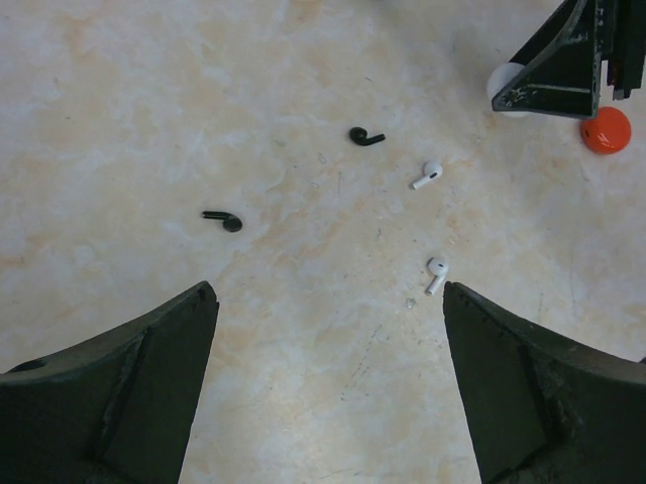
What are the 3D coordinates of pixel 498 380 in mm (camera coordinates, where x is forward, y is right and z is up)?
(100, 44, -35)

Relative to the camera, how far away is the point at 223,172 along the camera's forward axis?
0.321 m

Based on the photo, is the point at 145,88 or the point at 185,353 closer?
the point at 185,353

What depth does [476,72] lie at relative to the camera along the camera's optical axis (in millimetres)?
389

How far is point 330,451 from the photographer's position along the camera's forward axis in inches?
12.12

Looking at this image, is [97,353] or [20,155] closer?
[97,353]

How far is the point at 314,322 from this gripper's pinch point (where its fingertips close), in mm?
177

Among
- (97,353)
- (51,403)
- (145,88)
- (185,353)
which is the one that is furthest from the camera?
(145,88)

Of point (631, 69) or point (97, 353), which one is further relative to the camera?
point (631, 69)

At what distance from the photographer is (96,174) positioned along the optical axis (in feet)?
0.984

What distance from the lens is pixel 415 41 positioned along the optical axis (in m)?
0.379

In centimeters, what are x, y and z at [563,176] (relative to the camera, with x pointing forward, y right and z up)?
(39.3, 23.7, 6.6)

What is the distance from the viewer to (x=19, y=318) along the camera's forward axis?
0.276m

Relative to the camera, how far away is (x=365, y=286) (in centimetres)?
33.3

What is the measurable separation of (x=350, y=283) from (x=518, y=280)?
16.2cm

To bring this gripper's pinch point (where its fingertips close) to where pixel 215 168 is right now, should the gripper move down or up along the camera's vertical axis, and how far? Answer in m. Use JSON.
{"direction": "up", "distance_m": 0.079}

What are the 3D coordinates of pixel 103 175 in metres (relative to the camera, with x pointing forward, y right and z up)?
(0.301, -0.173, 0.051)

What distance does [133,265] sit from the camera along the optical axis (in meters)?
0.296

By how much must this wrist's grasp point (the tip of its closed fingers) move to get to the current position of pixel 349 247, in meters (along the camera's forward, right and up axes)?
(0.186, 0.017, 0.015)

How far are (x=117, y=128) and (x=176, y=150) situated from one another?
0.155ft

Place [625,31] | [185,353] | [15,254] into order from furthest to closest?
[15,254], [625,31], [185,353]

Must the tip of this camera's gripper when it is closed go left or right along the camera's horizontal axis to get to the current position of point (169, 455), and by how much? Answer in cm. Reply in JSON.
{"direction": "left", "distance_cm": 4.4}

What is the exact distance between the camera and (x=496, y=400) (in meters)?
0.102

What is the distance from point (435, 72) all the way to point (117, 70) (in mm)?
282

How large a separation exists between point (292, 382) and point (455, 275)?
16.9cm

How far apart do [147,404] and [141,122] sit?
27.9 cm

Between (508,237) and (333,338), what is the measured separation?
191 millimetres
